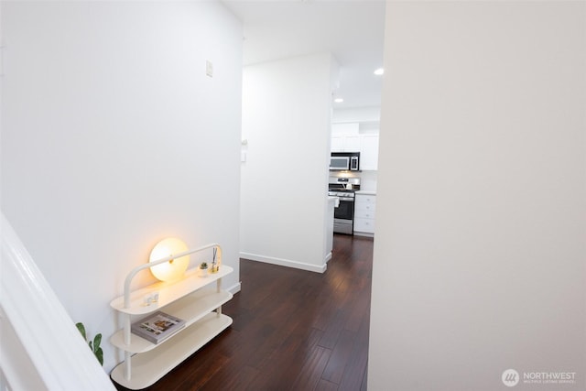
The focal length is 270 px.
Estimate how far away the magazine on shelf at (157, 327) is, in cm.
173.0
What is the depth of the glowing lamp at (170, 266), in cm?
187.2
